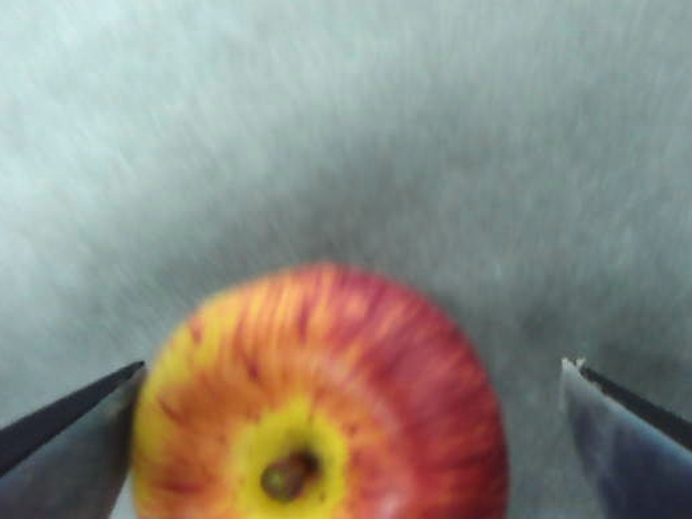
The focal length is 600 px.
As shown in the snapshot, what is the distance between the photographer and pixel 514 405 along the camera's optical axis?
15.5cm

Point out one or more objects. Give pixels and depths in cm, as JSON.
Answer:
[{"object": "apple", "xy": [327, 437], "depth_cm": 9.9}]

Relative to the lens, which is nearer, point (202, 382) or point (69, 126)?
point (202, 382)

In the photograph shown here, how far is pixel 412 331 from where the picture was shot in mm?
104

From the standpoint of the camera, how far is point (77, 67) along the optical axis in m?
0.20

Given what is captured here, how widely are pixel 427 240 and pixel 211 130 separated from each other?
0.247 feet

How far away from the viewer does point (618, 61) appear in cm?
17.7

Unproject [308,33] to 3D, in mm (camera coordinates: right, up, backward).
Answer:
(-12, 72, -193)

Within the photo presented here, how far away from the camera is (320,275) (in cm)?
11.3

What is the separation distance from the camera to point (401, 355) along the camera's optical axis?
0.10 metres

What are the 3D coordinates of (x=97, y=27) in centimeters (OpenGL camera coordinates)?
(-8.2, 7.7, -20.2)

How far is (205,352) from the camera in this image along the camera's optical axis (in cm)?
10.6

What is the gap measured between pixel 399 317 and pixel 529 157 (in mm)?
90

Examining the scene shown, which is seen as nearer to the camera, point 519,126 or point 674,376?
point 674,376

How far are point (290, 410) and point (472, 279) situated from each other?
0.08 metres

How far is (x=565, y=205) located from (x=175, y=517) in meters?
0.13

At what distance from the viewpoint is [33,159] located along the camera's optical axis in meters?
0.19

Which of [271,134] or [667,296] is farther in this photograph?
[271,134]
